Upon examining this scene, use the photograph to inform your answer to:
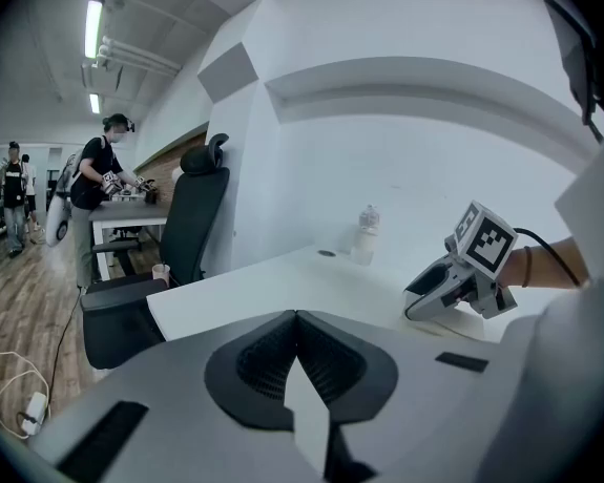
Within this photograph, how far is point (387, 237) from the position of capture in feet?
1.751

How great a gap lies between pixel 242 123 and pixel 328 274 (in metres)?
0.693

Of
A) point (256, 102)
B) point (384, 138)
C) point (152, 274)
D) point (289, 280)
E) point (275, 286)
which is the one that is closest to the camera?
point (275, 286)

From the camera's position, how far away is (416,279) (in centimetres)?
26.4

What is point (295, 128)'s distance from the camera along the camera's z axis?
0.626 meters

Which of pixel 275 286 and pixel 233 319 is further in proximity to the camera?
pixel 275 286

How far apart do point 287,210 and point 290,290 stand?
48.4 centimetres

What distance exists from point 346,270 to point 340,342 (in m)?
0.388

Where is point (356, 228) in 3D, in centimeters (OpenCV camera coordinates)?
(20.7, -4.9, 58.3)

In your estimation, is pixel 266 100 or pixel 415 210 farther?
pixel 266 100

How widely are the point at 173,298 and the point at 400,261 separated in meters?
0.642

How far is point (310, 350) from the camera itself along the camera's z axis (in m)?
0.090

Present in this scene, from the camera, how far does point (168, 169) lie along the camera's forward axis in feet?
4.847

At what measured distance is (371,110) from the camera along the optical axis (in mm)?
465

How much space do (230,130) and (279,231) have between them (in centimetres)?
53.8

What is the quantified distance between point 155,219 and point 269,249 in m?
0.758

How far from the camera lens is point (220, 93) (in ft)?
1.930

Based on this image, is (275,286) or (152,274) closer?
(275,286)

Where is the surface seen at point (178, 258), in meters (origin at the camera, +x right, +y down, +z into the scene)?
(-0.519, 0.079, 0.562)

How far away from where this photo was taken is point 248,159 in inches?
23.40

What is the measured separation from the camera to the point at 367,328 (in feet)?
0.274

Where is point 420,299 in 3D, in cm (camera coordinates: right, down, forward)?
(17.7, 8.8, 20.0)

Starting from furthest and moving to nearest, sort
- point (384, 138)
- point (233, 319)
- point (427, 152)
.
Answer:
point (384, 138), point (427, 152), point (233, 319)
